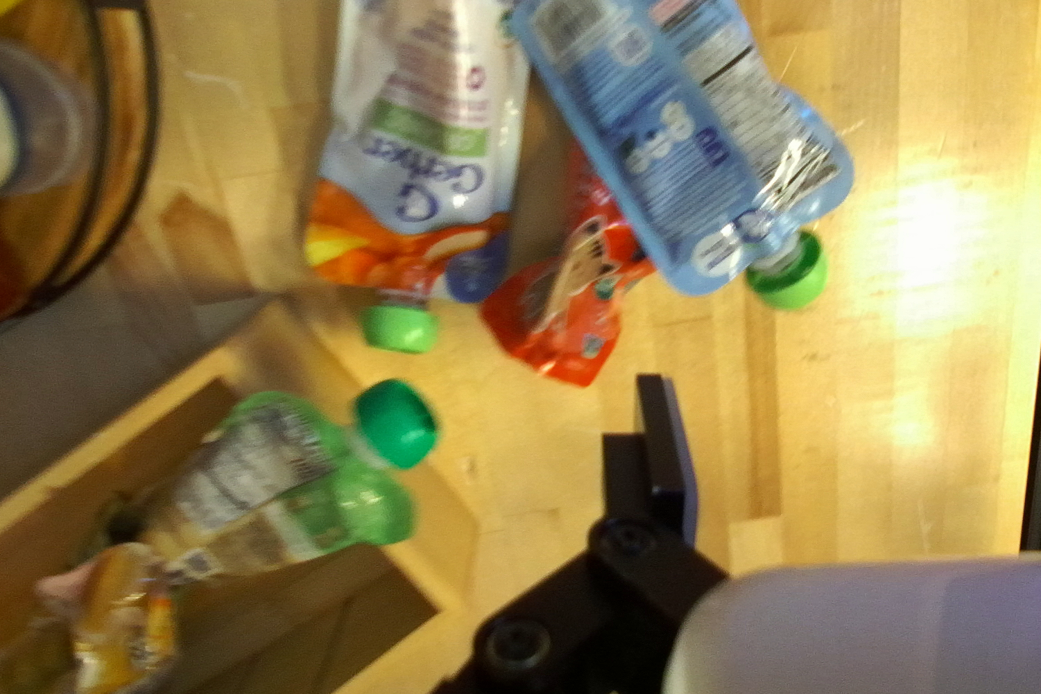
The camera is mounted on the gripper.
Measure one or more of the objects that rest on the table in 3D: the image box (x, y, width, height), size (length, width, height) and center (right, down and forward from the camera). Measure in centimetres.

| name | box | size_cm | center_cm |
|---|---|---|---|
| red food pouch | [481, 145, 174, 242] | [7.5, 5.2, 4.9] | [2.4, -3.2, 29.2] |

